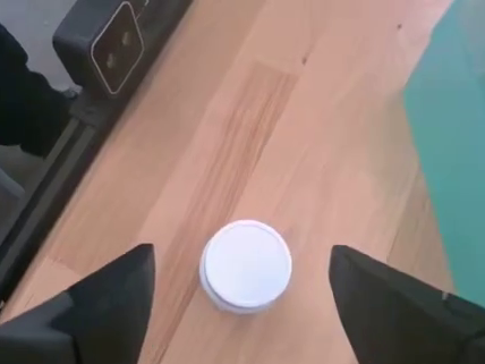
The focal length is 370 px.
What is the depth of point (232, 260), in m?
0.152
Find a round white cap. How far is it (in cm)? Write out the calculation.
Location: (245, 259)
Endpoints: (215, 236), (277, 297)
Size in the image = √((277 - 215)² + (297 - 236)²) = 87 px
Actual size ≈ 3.5 cm
Depth = focal length · actual size / size in the image = 370 · 3.5 / 87 = 14.9 cm
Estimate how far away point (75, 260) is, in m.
0.225
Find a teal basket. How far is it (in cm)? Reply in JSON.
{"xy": [474, 175], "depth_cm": 18.3}
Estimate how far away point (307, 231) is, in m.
0.226
